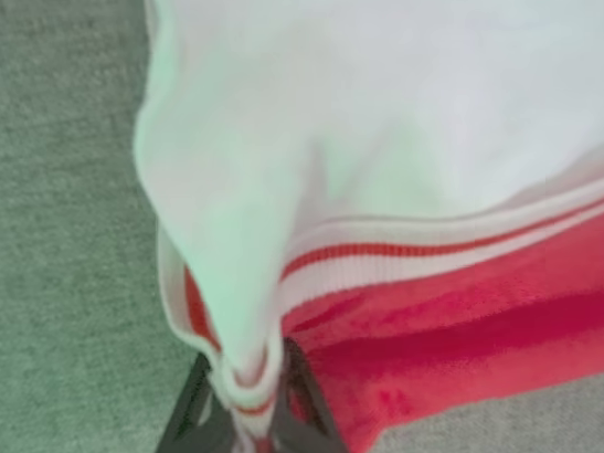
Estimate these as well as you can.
point (18, 111) depth estimate - 4 inches
camera-to-point (538, 256) distance - 5 inches
lens-to-point (9, 301) distance - 4 inches
measured distance point (36, 180) to point (526, 216) - 4 inches
